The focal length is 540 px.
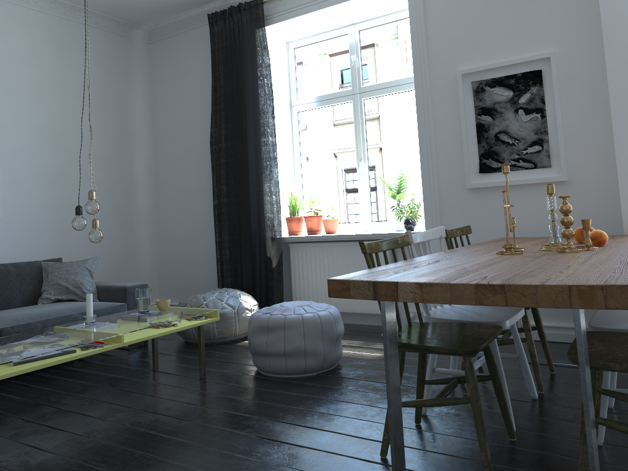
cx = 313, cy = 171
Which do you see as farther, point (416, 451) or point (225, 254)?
point (225, 254)

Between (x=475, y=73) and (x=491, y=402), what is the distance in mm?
2355

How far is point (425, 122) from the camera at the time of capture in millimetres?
4191

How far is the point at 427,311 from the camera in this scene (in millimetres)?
2516

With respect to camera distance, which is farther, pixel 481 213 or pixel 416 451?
pixel 481 213

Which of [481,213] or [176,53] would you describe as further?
[176,53]

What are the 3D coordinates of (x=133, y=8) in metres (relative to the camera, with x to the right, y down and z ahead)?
(-1.79, -1.62, 5.36)

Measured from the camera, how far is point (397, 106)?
4891mm

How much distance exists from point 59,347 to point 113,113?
475cm

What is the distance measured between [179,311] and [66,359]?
23.1ft

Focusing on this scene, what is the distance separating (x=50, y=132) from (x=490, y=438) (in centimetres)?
446

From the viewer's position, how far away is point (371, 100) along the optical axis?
5041mm

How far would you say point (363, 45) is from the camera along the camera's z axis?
5113 millimetres

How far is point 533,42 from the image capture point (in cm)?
380

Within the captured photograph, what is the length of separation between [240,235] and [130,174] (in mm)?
1507

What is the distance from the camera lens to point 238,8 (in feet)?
16.9

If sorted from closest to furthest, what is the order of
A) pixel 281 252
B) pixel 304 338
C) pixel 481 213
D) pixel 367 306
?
pixel 304 338, pixel 481 213, pixel 367 306, pixel 281 252

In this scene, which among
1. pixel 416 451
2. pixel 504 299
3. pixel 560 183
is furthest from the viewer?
pixel 560 183

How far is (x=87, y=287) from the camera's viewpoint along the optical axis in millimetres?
4311

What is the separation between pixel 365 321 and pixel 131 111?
329 centimetres

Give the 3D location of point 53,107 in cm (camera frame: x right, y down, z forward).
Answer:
(-243, -59, 505)

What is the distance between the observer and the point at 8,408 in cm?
292

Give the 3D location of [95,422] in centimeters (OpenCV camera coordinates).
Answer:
(-106, 122, 262)
